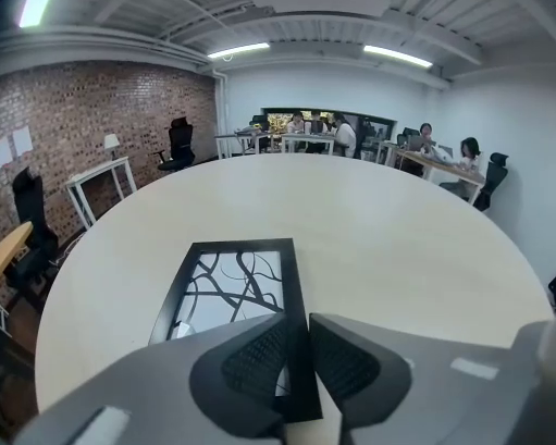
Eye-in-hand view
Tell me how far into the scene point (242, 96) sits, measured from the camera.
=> 124.6 inches
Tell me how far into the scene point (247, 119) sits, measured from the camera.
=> 133.6 inches
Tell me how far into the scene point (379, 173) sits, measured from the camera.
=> 16.6 inches
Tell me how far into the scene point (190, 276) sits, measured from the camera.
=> 5.9 inches
